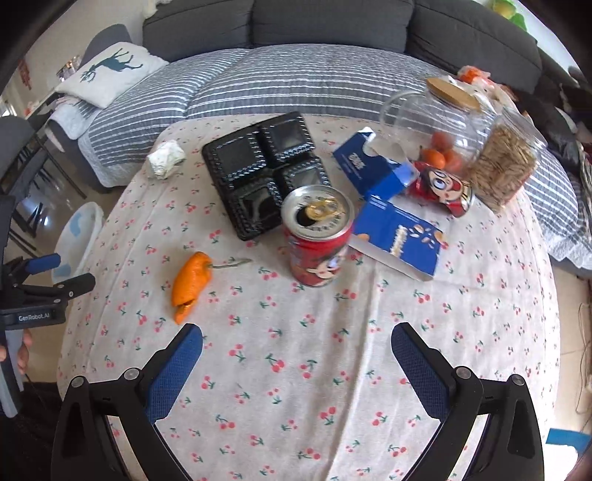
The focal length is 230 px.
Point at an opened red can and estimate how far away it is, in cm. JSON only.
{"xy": [318, 237], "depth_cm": 14.6}
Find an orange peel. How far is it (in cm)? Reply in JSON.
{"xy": [191, 283], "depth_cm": 20.2}
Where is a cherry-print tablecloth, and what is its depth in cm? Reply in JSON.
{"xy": [296, 370], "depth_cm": 18.2}
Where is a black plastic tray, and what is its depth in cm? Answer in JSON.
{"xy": [266, 172], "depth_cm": 20.7}
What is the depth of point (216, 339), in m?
0.197
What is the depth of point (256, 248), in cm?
23.9
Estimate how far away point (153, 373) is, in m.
0.063
